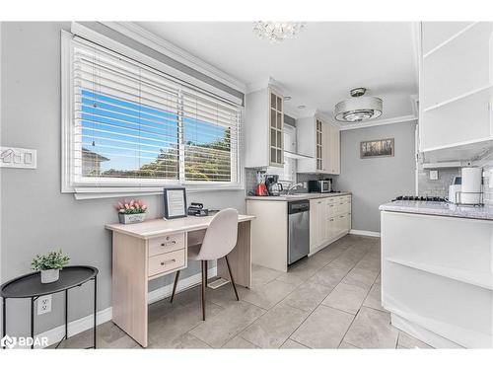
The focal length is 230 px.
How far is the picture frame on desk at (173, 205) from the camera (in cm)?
221.7
